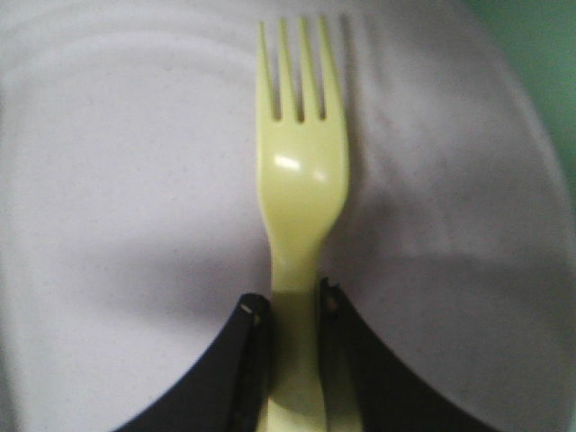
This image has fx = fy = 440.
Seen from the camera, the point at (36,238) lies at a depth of 133 mm.
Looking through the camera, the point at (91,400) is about 141 mm away.
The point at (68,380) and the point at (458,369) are 118 mm apart.
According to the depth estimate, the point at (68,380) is 140 mm from the camera.
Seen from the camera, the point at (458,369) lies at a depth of 126 mm.
